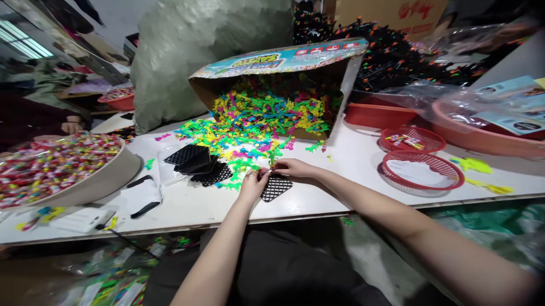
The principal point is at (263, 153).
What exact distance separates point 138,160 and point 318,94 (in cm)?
78.3

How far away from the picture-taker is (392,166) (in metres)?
0.361

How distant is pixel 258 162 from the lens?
0.454 m

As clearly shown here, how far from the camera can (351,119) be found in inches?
20.63

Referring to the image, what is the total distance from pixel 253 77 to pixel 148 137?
2.180 ft

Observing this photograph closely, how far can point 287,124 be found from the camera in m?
0.545

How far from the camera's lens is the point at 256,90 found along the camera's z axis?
20.53 inches

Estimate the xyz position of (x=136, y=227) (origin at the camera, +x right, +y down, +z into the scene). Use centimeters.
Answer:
(-33.3, 25.8, 35.0)

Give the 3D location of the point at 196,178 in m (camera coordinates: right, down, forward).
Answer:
(-0.203, 0.100, 0.405)

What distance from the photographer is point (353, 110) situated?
1.648 ft

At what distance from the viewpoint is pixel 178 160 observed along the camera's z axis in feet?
1.161

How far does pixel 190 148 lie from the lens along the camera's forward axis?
0.395 meters

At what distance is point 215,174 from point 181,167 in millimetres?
102

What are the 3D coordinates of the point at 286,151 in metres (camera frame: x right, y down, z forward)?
(0.081, -0.011, 0.475)

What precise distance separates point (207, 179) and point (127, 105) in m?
1.280

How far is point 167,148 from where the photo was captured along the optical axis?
0.578m

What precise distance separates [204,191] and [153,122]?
0.626 m
